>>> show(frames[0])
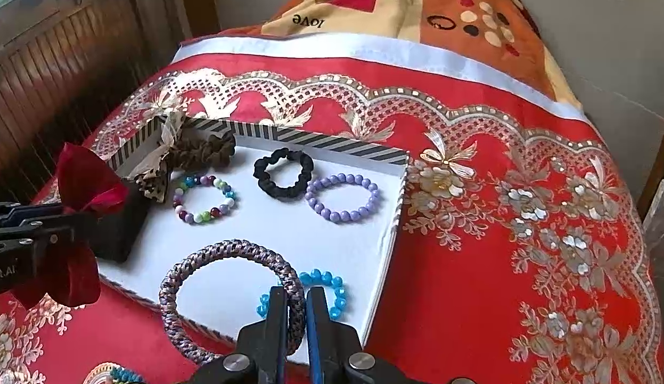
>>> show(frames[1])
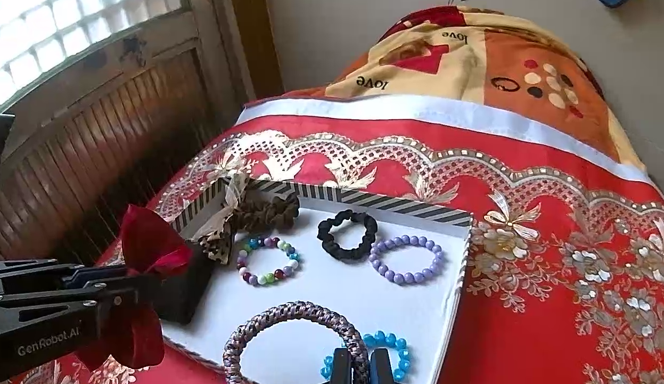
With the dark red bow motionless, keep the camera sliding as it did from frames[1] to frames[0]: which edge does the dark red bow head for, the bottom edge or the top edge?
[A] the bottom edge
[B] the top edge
[B]
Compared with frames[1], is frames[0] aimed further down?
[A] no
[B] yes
[B]
